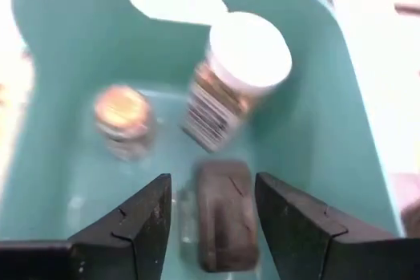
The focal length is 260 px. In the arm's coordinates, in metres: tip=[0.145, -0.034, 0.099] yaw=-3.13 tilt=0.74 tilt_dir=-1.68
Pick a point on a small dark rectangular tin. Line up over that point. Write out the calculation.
Small dark rectangular tin: pixel (224, 212)
Spot straight below the gripper: (197, 209)
Offset right in the image ≈ 0.017 m
Offset up in the image ≈ -0.002 m
Image right, in the arm's axes = (cos(yaw), sin(yaw)) = (cos(-3.13), sin(-3.13)) = (-1.000, -0.012)
Image up, in the arm's axes = (-sin(yaw), cos(yaw)) = (0.012, -1.000)
Move = offset right × image right + offset up × image up = 0.017 × (-1.000, -0.012) + (-0.002) × (0.012, -1.000) = (-0.017, 0.002) m
New position = tip + move = (0.145, -0.034) + (-0.017, 0.002) = (0.128, -0.032) m
Length of the move = √((-0.017)² + 0.002²) = 0.017 m
Lined up before the move (within 0.02 m)? 0.017 < 0.02, so yes
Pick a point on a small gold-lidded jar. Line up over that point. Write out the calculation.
Small gold-lidded jar: pixel (124, 113)
Spot straight below the gripper: (197, 209)
Offset right in the image ≈ -0.051 m
Offset up in the image ≈ 0.056 m
Image right, in the arm's axes = (cos(yaw), sin(yaw)) = (cos(-3.13), sin(-3.13)) = (-1.000, -0.012)
Image up, in the arm's axes = (-sin(yaw), cos(yaw)) = (0.012, -1.000)
Move = offset right × image right + offset up × image up = -0.051 × (-1.000, -0.012) + 0.056 × (0.012, -1.000) = (0.052, -0.055) m
New position = tip + move = (0.145, -0.034) + (0.052, -0.055) = (0.197, -0.089) m
Length of the move = √(0.052² + (-0.055)²) = 0.076 m
Lined up before the move (within 0.02 m)? 0.076 ≥ 0.02, so no
